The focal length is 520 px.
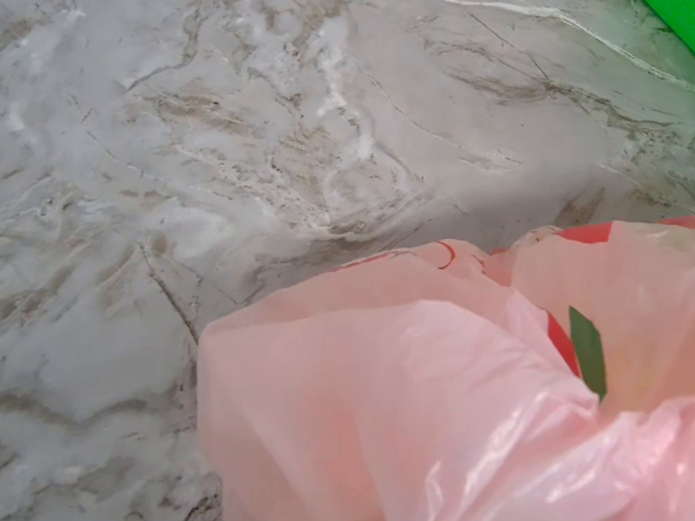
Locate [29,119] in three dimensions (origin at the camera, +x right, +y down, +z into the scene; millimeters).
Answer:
(-190, -80, 352)

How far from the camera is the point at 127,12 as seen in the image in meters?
0.406

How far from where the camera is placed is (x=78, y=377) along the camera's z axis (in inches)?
10.83

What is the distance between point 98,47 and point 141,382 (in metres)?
0.231

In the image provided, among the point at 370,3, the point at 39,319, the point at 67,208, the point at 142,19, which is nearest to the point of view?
the point at 39,319

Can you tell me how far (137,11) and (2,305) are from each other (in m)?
0.224

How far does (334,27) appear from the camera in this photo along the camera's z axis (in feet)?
1.380

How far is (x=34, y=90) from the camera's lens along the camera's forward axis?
36.3 cm

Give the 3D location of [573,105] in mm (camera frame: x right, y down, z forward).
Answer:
(184, -116, 404)

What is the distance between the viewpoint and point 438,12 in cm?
44.6

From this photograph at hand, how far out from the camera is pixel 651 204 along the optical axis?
1.182 feet

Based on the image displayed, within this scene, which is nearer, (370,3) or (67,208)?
(67,208)

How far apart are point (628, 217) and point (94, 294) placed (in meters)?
0.341

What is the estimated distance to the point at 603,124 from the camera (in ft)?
1.299

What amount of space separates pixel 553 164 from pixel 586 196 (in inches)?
1.30

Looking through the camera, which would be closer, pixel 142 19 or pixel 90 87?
pixel 90 87

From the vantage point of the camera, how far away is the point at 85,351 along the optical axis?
0.924 feet

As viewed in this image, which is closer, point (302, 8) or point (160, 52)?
point (160, 52)

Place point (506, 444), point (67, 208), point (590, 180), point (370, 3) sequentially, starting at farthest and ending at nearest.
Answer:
point (370, 3)
point (590, 180)
point (67, 208)
point (506, 444)

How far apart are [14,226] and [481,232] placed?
10.54 inches

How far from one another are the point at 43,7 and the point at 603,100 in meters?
0.420

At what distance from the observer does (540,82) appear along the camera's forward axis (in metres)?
0.414

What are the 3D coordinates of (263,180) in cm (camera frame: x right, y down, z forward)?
(-5.0, -4.6, 34.2)
